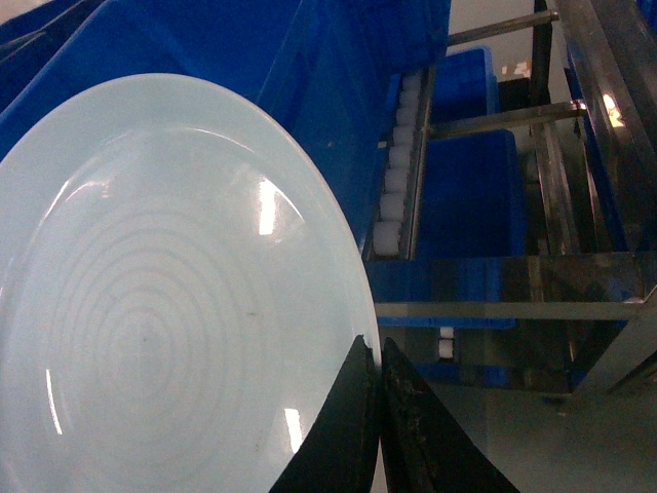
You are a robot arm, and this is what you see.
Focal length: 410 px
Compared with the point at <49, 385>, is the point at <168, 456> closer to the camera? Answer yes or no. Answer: Yes.
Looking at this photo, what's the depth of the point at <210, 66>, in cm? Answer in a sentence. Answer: Seen from the camera, the point at <210, 66> lies at a depth of 59.5 cm.
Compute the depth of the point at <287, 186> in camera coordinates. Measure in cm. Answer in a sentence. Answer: From the lens, the point at <287, 186> is about 11.7 cm away.
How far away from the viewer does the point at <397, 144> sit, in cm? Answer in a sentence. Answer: From the viewpoint of this photo, the point at <397, 144> is 48.6 cm away.
